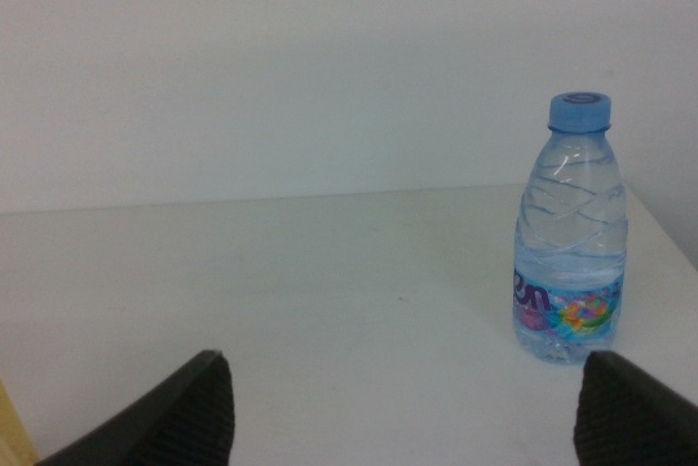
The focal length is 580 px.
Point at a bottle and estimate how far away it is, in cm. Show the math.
Pixel: (573, 224)
Opposite edges: (563, 363), (580, 93)
Size in pixels = sqrt((580 - 563)^2 + (363 - 93)^2) = 271 px
Physical size: about 16.8 cm
Depth = focal length * physical size / size in pixels = 580 * 16.8 / 271 = 36.0 cm
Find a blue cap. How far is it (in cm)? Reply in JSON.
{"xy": [581, 109], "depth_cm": 31.4}
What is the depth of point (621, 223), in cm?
34.6
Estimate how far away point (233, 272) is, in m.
0.52
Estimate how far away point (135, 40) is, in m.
0.59
